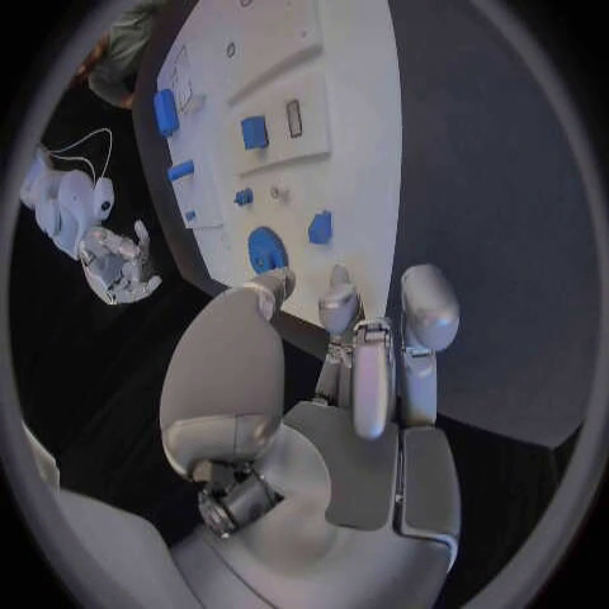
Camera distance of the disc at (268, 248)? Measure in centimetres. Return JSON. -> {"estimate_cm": 18.7}
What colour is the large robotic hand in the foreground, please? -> Grey and silver.
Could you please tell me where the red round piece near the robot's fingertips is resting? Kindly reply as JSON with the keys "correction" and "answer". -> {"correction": "The round piece near the fingertips is not red; it is blue.", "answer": "It is resting on the white tabletop."}
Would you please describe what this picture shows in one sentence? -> A grey robotic hand reaches toward a white table holding several blue pieces and white boards, with another robotic hand to the left and part of a person at the top left.
